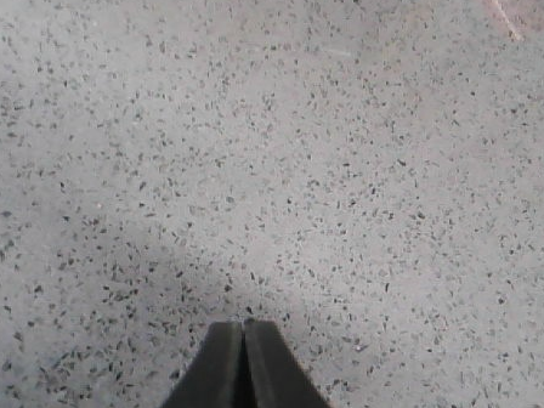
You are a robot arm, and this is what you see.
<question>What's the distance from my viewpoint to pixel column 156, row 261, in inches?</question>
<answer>8.0</answer>
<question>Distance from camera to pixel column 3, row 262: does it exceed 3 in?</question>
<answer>yep</answer>
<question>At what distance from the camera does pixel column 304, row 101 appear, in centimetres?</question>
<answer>25.4</answer>
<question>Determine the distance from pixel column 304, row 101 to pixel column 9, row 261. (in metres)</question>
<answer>0.133</answer>
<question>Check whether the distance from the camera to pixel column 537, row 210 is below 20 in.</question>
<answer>yep</answer>
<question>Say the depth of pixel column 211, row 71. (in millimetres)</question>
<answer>244</answer>
